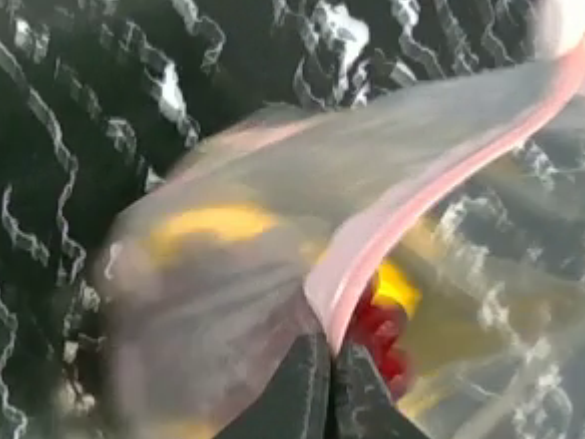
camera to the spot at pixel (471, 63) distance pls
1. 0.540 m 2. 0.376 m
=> 1.
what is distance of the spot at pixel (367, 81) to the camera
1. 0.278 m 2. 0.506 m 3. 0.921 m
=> 2.
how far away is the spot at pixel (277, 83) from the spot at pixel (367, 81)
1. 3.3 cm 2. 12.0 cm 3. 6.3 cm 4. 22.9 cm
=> 3.
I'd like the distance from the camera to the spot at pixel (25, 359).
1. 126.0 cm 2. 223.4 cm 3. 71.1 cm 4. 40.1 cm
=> 4.
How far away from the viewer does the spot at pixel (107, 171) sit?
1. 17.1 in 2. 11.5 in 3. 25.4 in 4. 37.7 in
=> 1.
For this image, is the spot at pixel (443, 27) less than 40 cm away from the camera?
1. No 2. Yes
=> 1.
